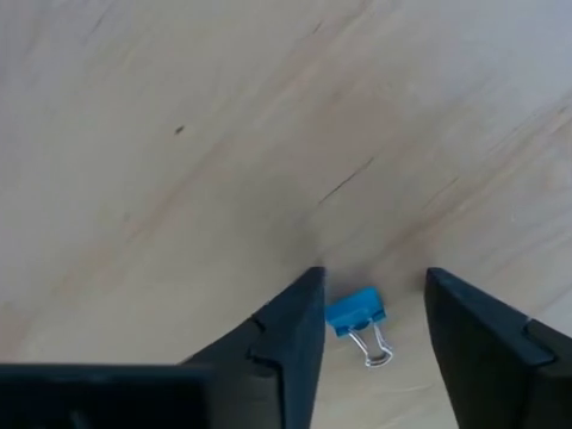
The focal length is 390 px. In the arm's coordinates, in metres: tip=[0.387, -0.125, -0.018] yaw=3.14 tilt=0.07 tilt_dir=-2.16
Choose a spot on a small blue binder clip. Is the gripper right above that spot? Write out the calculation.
Small blue binder clip: at (355, 312)
Spot straight below the gripper: (365, 286)
Offset right in the picture: about -0.004 m
Offset up in the picture: about 0.000 m
Picture right, in the arm's axes = (cos(yaw), sin(yaw)) = (cos(3.14), sin(3.14)) = (-1.000, 0.002)
Picture up, in the arm's axes = (-sin(yaw), cos(yaw)) = (-0.002, -1.000)
Move = offset right * picture right + offset up * picture up = -0.004 * (-1.000, 0.002) + 0.000 * (-0.002, -1.000) = (0.004, 0.000) m
Goal = tip + move = (0.387, -0.125) + (0.004, 0.000) = (0.391, -0.125) m
Distance to move = sqrt(0.004^2 + 0.000^2) = 0.004 m
Lined up (within 0.02 m)? 0.004 < 0.02, so yes
